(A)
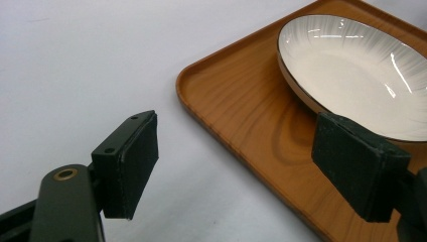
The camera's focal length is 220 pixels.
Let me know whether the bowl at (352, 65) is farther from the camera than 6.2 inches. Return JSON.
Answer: {"answer": true}
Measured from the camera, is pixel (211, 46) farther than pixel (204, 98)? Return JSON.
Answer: {"answer": true}
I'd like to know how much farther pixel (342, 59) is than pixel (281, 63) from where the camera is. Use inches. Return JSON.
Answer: {"answer_in": 2.4}
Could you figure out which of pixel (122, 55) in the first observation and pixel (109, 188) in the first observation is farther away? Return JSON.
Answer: {"answer": "pixel (122, 55) in the first observation"}
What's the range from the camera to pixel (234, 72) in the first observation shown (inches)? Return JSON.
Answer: {"answer_in": 9.0}
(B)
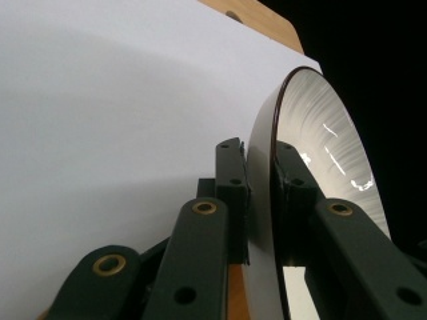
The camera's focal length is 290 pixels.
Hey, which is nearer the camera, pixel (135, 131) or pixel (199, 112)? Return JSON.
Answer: {"answer": "pixel (135, 131)"}
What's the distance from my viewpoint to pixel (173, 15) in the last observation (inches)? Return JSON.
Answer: {"answer_in": 10.8}
